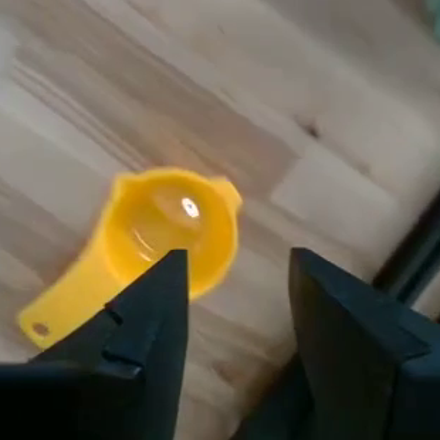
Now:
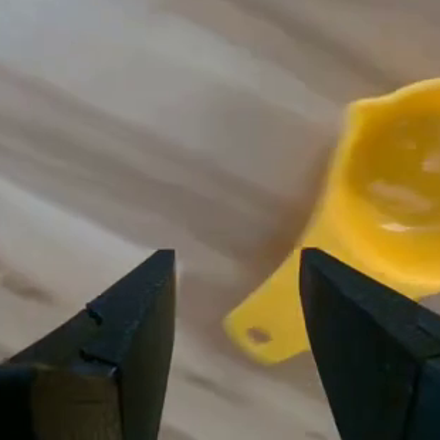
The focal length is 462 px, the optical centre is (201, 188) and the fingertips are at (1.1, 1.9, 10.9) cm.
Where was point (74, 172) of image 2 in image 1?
out of view
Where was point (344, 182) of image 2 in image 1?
[109, 225]
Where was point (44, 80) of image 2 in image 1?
out of view
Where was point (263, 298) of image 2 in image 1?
[44, 300]
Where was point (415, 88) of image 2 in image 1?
[159, 172]
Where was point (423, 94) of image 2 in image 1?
[164, 177]
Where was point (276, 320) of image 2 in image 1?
[52, 317]
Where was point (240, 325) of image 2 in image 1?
[28, 320]
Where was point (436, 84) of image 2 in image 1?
[170, 173]
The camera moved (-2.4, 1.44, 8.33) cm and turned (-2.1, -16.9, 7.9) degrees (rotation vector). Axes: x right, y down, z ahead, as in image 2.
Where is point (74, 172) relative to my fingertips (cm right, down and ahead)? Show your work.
Match in image 1: out of view, so can't triangulate
Depth by eye ≈ 22.3 cm
Right of the camera = (x - centre x) * depth / focal length = (74 - 201) * 22.3 / 462 = -6.1 cm
Down from the camera = (y - centre y) * depth / focal length = (172 - 188) * 22.3 / 462 = -0.8 cm
Offset = (right, down, depth) - fingertips = (-6.1, -0.8, 22.3) - (1.1, 1.9, 10.9) = (-7.2, -2.7, 11.4) cm
Between the fingers? no
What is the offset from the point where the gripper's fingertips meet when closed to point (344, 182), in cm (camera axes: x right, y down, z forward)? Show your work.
Match in image 1: (109, 225)
Lens distortion: small
Without the rotation = (109, 225) rotated by (2.1, 16.9, -7.9) degrees = (251, 210)
Disparity in x = 251 - 344 = -93 px
Pixels from centre = 251 - 201 = 50 px
Depth = (focal length * move right - pixels from centre * move ahead) / disparity = (462 * (-2.4) - 50 * 8.33) / (-93) = (-1108.8 - 416.5) / (-93) = -1525.3 / (-93) = 16.4 cm
Right of the camera = (x - centre x) * depth / focal length = (344 - 201) * 16.4 / 462 = 5.1 cm
Down from the camera = (y - centre y) * depth / focal length = (182 - 188) * 16.4 / 462 = -0.2 cm
Offset = (right, down, depth) - fingertips = (5.1, -0.2, 16.4) - (1.1, 1.9, 10.9) = (4.0, -2.1, 5.5) cm
Between the fingers? no
